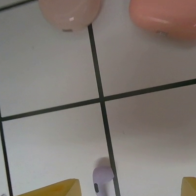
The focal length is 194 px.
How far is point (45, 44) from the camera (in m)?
0.17
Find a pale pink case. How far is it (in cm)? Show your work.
Position in the image: (68, 9)
Endpoints: (42, 14), (98, 14)
Size in the image = 98 - 42 = 56 px
Physical size ~ 4.4 cm
Depth = focal length * physical size / size in the image = 194 * 4.4 / 56 = 15.2 cm
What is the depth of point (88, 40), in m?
0.16
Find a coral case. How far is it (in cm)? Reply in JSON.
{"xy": [173, 14], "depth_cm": 12.9}
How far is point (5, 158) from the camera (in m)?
0.18
